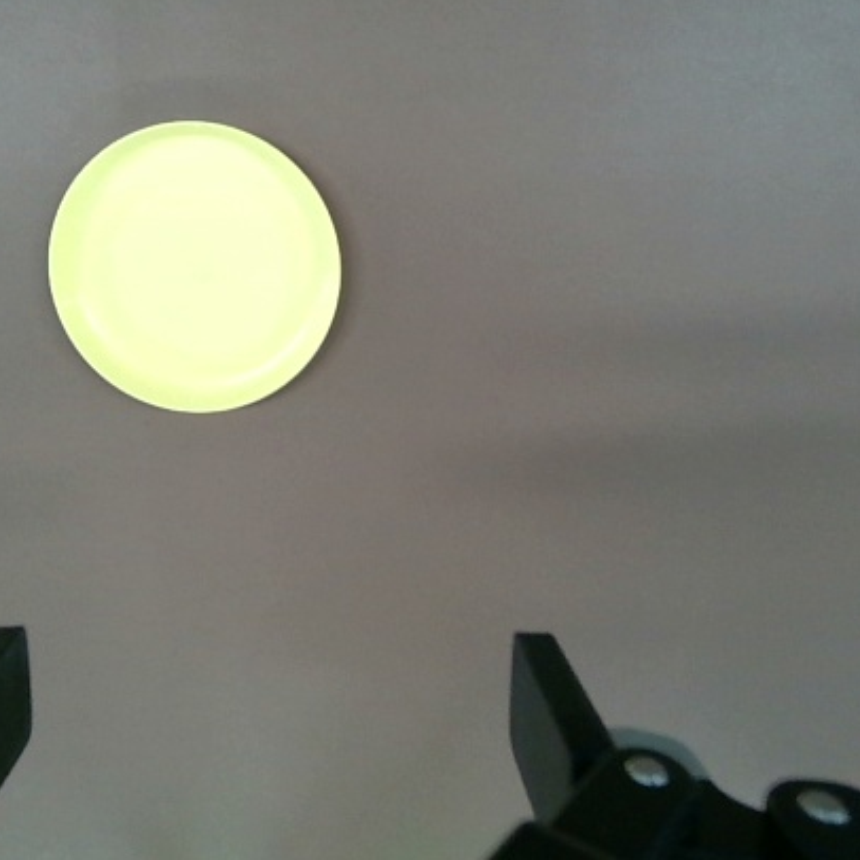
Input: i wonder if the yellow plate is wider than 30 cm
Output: no
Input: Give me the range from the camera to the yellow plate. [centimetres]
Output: 53.1 cm
